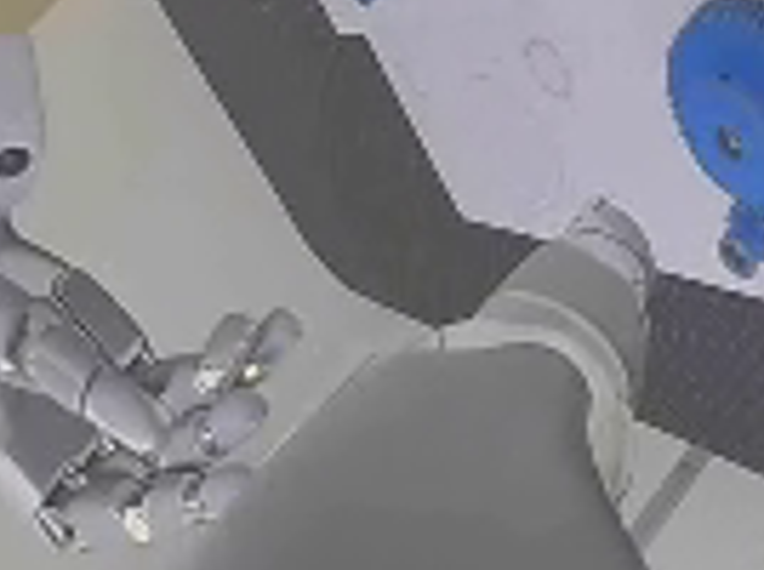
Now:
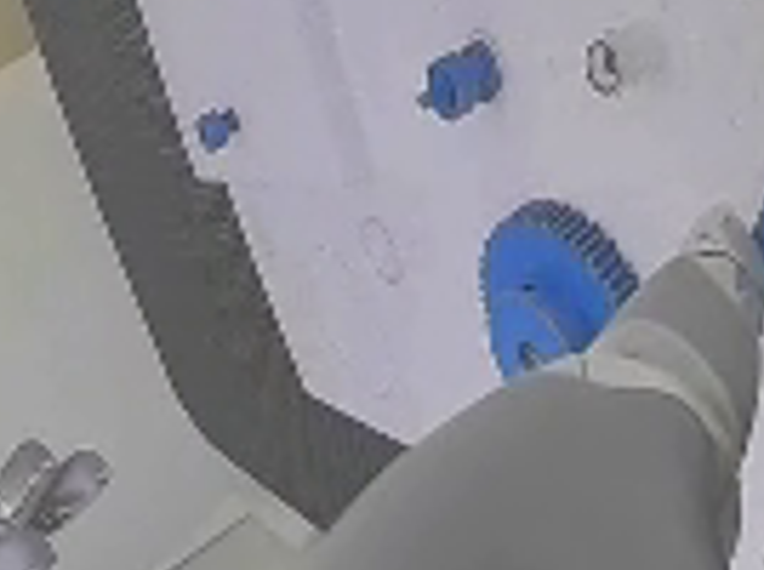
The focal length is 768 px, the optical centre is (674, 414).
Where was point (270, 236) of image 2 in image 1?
[422, 76]
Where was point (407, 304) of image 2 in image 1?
[580, 113]
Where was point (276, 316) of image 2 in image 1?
[428, 152]
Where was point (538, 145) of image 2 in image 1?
out of view
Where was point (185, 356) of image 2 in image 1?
[320, 214]
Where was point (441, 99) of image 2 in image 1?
out of view
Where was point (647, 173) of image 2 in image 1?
out of view
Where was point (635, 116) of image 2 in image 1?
out of view
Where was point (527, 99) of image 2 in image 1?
out of view
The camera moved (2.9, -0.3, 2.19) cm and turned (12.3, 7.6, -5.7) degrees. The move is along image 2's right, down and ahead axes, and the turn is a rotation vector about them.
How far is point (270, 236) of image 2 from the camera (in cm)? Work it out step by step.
In image 1: (422, 76)
Lens distortion: too large to triangulate
Estimated depth ≈ 31.5 cm
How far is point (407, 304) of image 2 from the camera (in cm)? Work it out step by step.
In image 1: (580, 113)
Lens distortion: too large to triangulate
Estimated depth ≈ 26.8 cm
